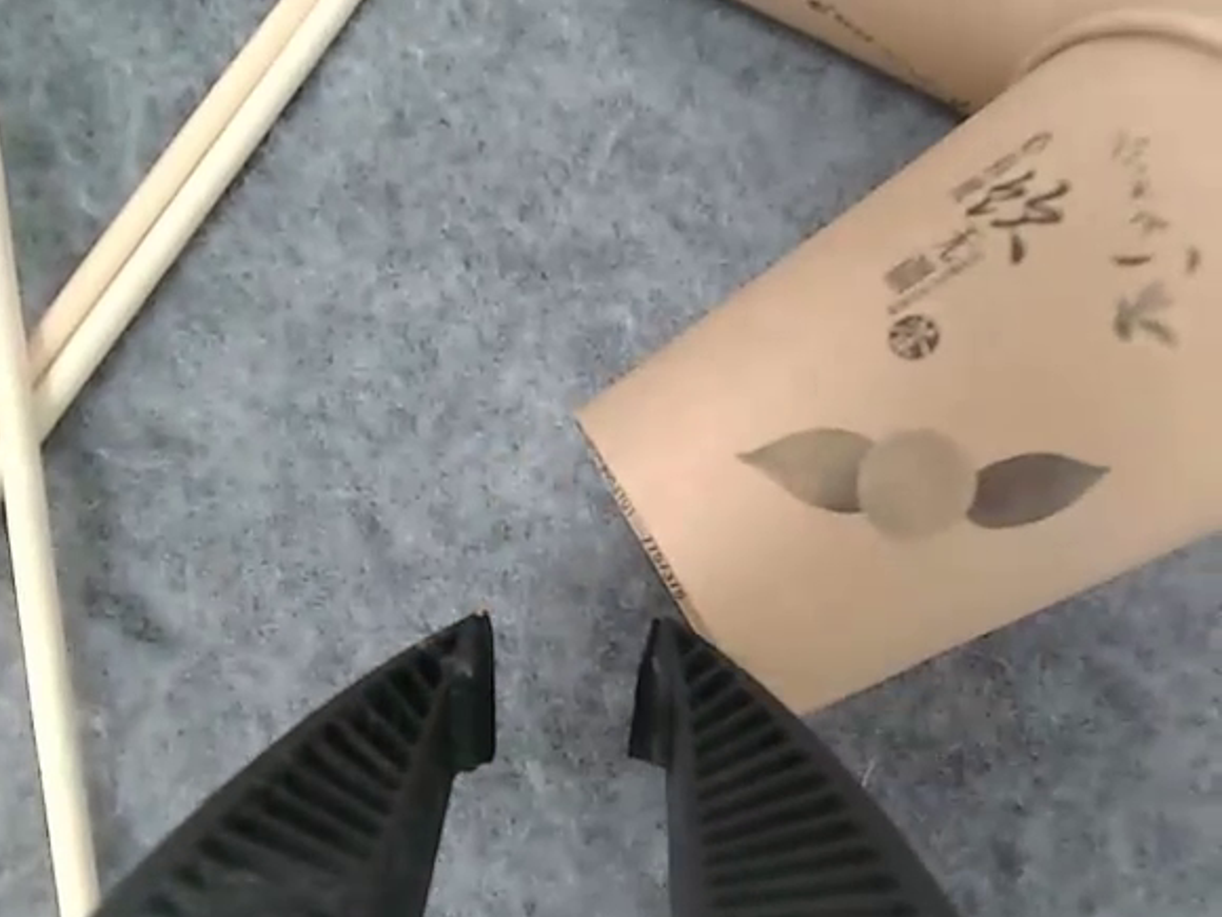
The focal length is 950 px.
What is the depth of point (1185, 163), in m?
0.10
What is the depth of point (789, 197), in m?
0.18
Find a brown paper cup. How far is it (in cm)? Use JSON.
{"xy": [949, 420], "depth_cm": 10.9}
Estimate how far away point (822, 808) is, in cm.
9.4
